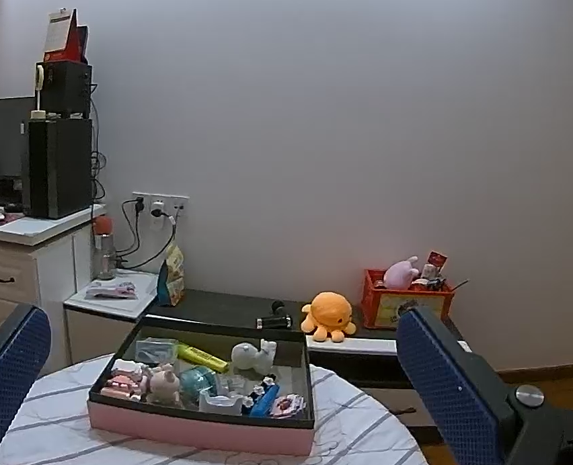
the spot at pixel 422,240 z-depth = 161 centimeters
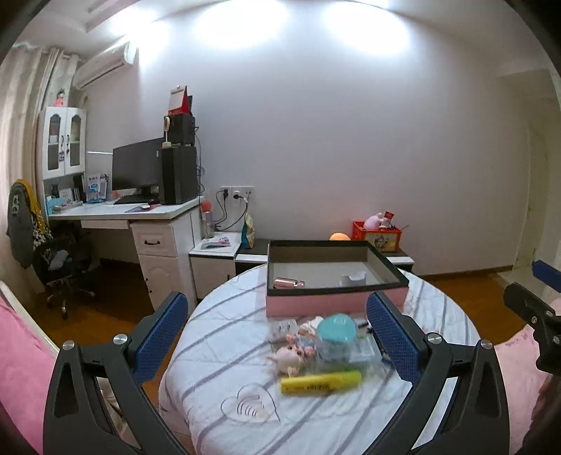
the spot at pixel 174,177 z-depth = 118 centimeters
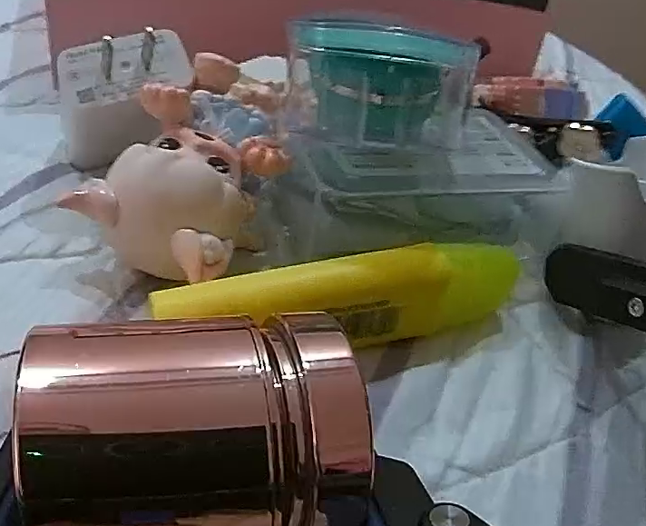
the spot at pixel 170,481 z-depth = 7 centimeters
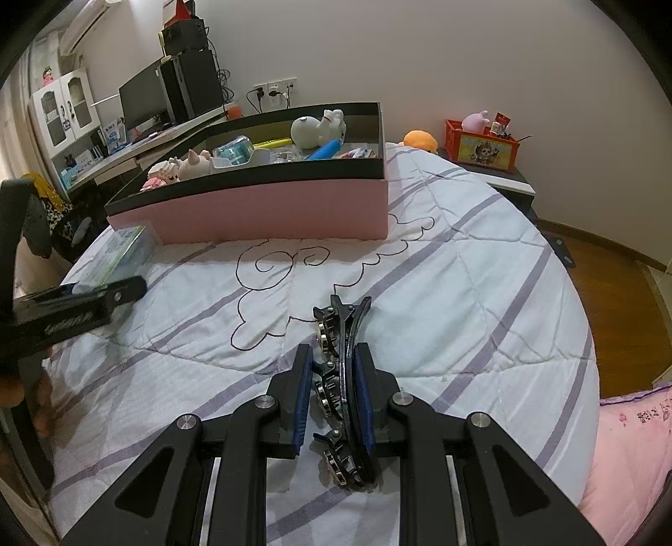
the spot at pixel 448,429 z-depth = 6 centimeters
